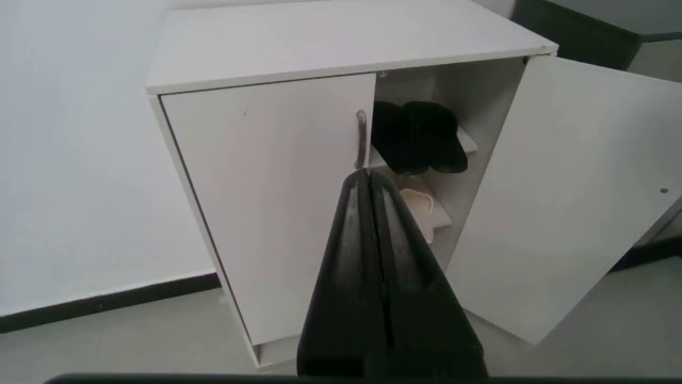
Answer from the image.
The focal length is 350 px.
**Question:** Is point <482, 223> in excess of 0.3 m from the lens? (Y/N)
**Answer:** Y.

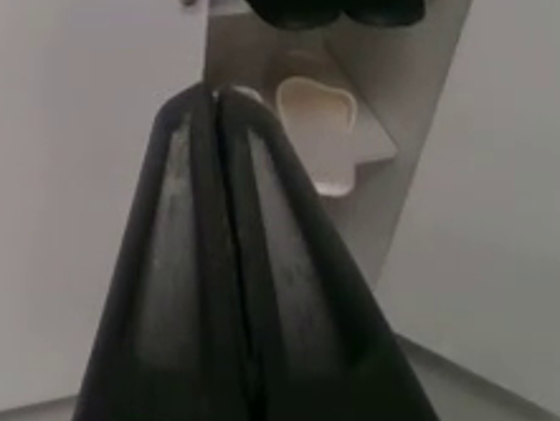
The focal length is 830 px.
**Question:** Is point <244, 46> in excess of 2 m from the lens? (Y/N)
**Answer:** N.

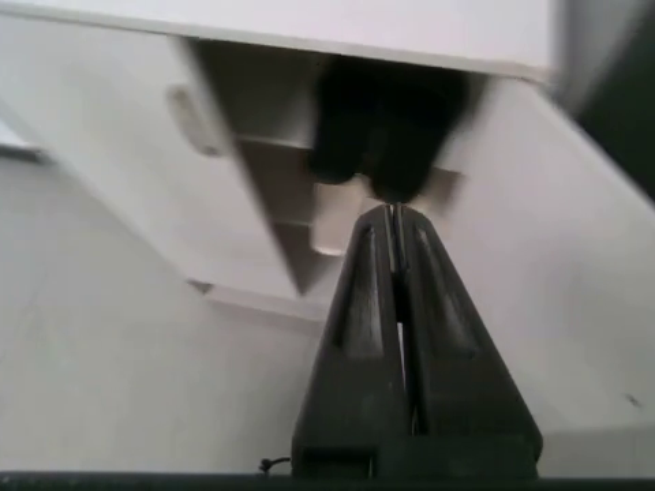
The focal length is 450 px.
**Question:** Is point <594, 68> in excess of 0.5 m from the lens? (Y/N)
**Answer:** Y.

